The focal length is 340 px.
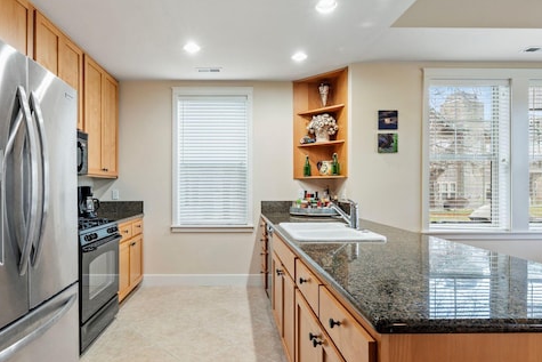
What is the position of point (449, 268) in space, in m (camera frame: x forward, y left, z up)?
(1.31, -0.65, -0.32)

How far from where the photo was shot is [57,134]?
4.75 feet

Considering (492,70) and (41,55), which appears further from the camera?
(492,70)

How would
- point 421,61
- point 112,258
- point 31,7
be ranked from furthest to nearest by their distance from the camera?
point 421,61 > point 112,258 > point 31,7

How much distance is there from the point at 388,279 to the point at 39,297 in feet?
4.38

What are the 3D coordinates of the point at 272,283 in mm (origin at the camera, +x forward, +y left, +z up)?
(2957, 1, -903)

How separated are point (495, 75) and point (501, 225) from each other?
1556 mm

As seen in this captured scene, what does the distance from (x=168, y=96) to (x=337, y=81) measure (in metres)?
2.00

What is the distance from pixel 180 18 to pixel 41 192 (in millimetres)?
1737

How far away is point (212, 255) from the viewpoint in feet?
13.2

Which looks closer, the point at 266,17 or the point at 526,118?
the point at 266,17

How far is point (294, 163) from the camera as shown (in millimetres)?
4146

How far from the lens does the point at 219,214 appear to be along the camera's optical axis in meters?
4.09

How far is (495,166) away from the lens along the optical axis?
150 inches

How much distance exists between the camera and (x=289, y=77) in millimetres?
3974

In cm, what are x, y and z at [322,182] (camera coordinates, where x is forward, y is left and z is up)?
(417, -60, -2)

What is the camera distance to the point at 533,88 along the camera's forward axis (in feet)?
12.7

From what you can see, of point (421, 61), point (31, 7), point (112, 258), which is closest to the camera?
point (31, 7)

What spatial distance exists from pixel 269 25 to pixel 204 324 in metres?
2.52

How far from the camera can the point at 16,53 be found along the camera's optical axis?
1.16 metres

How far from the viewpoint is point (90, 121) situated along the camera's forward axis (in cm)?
311

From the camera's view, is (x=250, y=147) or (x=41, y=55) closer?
(x=41, y=55)

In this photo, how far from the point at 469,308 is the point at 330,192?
3.27m
